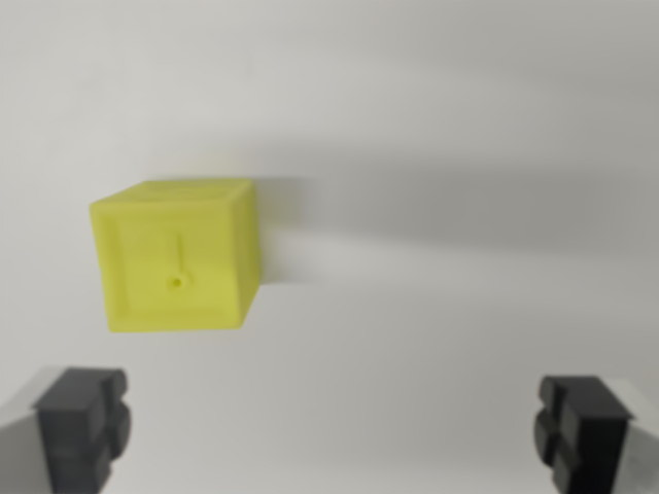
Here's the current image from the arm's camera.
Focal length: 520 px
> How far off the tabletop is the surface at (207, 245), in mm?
50 millimetres
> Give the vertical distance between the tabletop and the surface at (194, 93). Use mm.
0 millimetres
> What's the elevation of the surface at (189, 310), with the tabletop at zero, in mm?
51 millimetres
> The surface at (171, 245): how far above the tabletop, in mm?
50 millimetres
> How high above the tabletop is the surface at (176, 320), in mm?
52 millimetres
